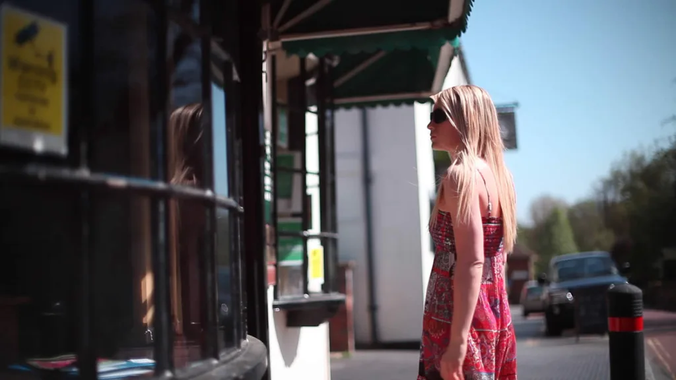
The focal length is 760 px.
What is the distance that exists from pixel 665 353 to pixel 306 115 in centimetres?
889

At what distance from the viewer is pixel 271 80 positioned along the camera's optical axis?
5.81 meters

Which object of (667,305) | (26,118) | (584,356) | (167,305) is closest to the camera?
(26,118)

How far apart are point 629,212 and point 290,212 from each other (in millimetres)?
34663

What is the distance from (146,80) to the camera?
259 centimetres

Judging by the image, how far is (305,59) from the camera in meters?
6.59

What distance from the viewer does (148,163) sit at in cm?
251

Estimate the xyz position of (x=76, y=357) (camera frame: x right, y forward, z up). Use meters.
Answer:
(-0.72, 2.12, -0.46)

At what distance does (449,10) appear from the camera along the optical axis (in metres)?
4.81

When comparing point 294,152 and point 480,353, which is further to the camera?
point 294,152

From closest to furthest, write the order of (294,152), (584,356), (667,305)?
(294,152)
(584,356)
(667,305)

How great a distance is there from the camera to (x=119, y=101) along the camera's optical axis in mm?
2600

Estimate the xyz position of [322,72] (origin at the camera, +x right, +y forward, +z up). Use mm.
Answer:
(-136, 6711, 1028)

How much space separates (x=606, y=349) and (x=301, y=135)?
8.35 meters

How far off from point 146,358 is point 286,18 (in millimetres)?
2933

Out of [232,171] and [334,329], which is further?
[334,329]

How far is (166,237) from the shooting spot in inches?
97.3

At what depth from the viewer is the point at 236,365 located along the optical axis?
281 centimetres

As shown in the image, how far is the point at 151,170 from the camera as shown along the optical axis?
2.48 meters

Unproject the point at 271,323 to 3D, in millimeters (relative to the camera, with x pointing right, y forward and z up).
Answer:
(-456, 5262, -919)

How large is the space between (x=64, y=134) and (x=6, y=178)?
22cm

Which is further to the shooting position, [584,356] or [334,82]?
[584,356]

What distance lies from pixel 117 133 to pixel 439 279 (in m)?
1.28
